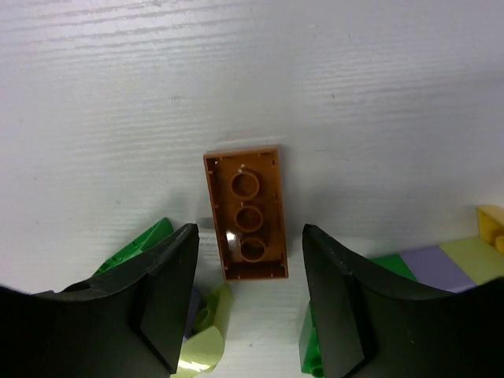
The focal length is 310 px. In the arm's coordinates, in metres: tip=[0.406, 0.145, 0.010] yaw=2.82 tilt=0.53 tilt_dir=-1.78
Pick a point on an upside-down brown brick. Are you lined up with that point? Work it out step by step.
Upside-down brown brick: pixel (246, 213)
Going straight down, the gripper lands at: (249, 231)
Offset right in the picture ≈ -0.002 m
Offset up in the picture ≈ 0.011 m
Picture right, in the arm's axes = (cos(yaw), sin(yaw)) = (cos(2.82), sin(2.82)) = (-0.949, 0.316)
Picture up, in the arm's axes = (-sin(yaw), cos(yaw)) = (-0.316, -0.949)
Move = offset right · picture right + offset up · picture up = -0.002 · (-0.949, 0.316) + 0.011 · (-0.316, -0.949) = (-0.002, -0.011) m
New position = tip + move = (0.406, 0.145) + (-0.002, -0.011) = (0.404, 0.134) m
Distance to move = √((-0.002)² + (-0.011)²) = 0.011 m
Lined up (within 0.02 m)? 0.011 < 0.02, so yes
